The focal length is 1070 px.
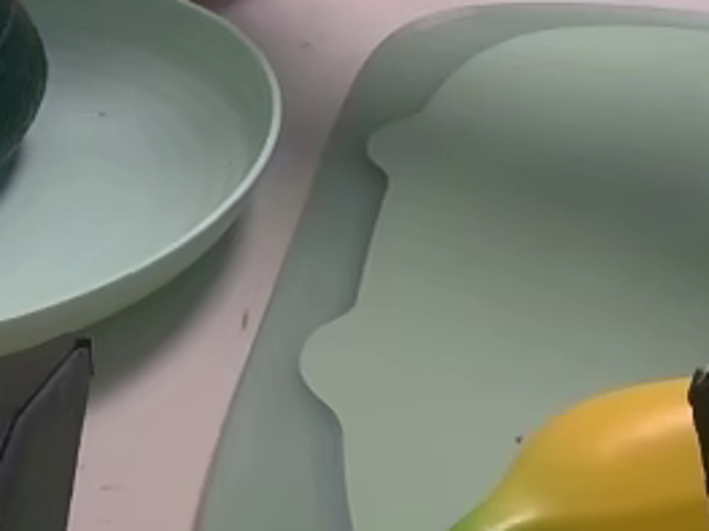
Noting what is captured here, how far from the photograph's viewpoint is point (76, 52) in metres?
0.375

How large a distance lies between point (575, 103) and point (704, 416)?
0.830 ft

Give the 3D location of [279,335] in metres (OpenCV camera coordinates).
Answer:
(-0.019, 0.018, 0.270)

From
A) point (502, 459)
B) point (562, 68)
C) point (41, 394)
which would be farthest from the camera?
point (562, 68)

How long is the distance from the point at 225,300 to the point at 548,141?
0.405ft

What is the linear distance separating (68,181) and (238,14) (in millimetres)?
124

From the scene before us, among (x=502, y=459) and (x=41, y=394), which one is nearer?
(x=41, y=394)

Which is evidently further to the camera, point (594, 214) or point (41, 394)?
point (594, 214)

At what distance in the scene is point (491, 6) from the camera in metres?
0.418

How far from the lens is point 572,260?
297 millimetres

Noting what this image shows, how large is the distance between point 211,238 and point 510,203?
0.095 metres

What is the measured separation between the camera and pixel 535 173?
1.083ft

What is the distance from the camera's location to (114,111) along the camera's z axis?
350 millimetres

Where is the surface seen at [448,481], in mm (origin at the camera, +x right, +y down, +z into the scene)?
(21, 48, 234)

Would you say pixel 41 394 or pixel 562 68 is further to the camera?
pixel 562 68

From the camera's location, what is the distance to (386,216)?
0.312 m

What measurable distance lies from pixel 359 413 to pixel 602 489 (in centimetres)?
6.6

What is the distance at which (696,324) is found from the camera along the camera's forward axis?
276mm

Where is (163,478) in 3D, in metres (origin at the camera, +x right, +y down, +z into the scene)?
(-0.043, 0.048, 0.234)

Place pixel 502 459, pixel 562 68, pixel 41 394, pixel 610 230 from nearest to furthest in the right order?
1. pixel 41 394
2. pixel 502 459
3. pixel 610 230
4. pixel 562 68

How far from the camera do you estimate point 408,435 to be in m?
0.244

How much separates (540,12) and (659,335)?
0.184m

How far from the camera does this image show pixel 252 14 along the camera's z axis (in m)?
0.413
